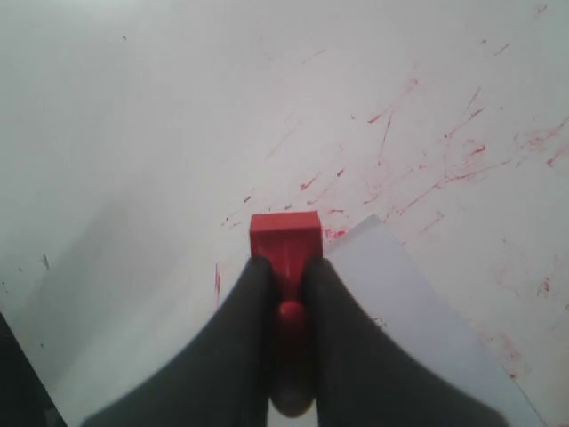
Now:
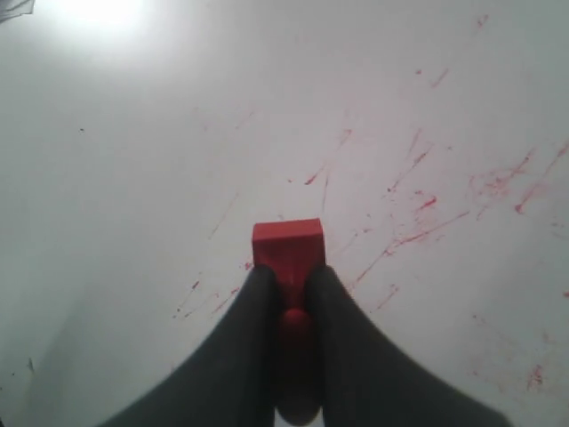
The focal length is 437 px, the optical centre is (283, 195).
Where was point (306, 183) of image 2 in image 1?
[369, 122]
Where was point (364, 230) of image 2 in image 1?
[419, 167]
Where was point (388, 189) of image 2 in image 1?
[445, 136]
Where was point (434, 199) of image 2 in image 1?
[483, 148]
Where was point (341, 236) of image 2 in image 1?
[397, 169]
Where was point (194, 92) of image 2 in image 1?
[261, 23]
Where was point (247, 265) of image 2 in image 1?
[302, 186]
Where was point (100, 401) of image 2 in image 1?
[130, 297]
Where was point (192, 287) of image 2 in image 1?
[243, 201]
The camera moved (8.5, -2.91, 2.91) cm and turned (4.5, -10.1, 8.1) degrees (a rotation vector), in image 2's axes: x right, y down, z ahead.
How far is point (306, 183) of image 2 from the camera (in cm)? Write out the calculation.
In image 1: (369, 122)
Lens distortion: small
With the camera's turn undone = (369, 122) rotated by (-4.5, 10.1, -8.1) degrees = (442, 137)
Disparity in x = 442 - 306 = 136 px
Pixels from centre = 442 - 283 = 159 px
Depth = (focal length * move right - pixels from centre * move ahead) / disparity = (437 * 8.5 - 159 * 2.91) / 136 = (3714.5 - 462.69) / 136 = 3251.81 / 136 = 23.9 cm
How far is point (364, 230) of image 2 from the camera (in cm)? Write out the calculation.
In image 1: (419, 167)
Lens distortion: small
With the camera's turn undone = (419, 167) rotated by (-4.5, 10.1, -8.1) degrees = (505, 175)
Disparity in x = 505 - 364 = 141 px
Pixels from centre = 505 - 283 = 222 px
Depth = (focal length * move right - pixels from centre * move ahead) / disparity = (437 * 8.5 - 222 * 2.91) / 141 = (3714.5 - 646.02) / 141 = 3068.48 / 141 = 21.8 cm
